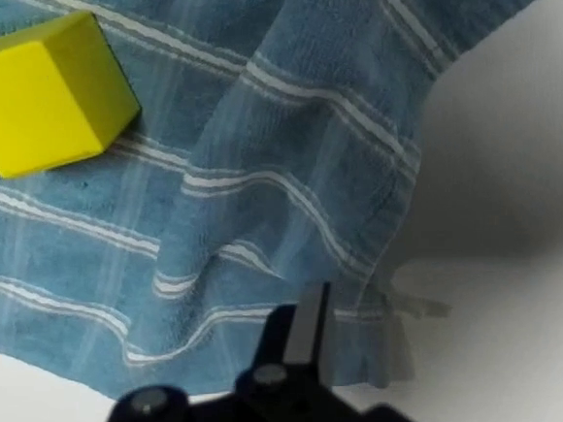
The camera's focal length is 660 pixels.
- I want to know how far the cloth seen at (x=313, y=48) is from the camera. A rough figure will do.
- about 0.26 m
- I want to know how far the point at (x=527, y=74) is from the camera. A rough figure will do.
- about 0.30 m
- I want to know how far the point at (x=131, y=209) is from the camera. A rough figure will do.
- about 0.36 m
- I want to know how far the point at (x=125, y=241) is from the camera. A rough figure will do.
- about 0.38 m
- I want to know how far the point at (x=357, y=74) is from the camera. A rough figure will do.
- about 0.27 m
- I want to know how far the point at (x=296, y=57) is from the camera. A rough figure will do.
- about 0.27 m
